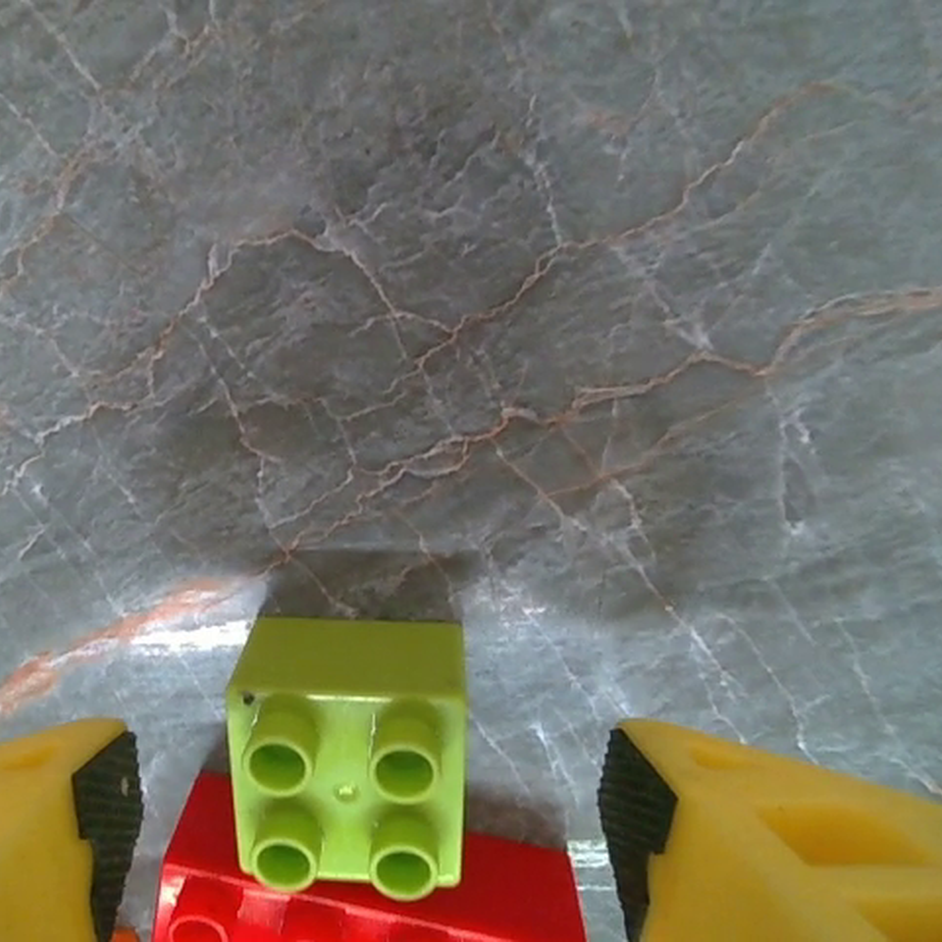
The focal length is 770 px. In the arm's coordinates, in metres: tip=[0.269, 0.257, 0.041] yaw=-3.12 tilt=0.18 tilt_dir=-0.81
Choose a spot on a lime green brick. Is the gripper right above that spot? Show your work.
Lime green brick: pixel (348, 711)
Going straight down, the gripper lands at: (375, 724)
Offset right in the picture ≈ -0.003 m
Offset up in the picture ≈ 0.001 m
Picture right, in the arm's axes = (cos(yaw), sin(yaw)) = (cos(-3.12), sin(-3.12)) = (-1.000, -0.022)
Picture up, in the arm's axes = (-sin(yaw), cos(yaw)) = (0.022, -1.000)
Move = offset right * picture right + offset up * picture up = -0.003 * (-1.000, -0.022) + 0.001 * (0.022, -1.000) = (0.003, -0.001) m
Goal = tip + move = (0.269, 0.257) + (0.003, -0.001) = (0.272, 0.256) m
Distance to move = sqrt(0.003^2 + (-0.001)^2) = 0.003 m
Lined up (within 0.02 m)? 0.003 < 0.02, so yes
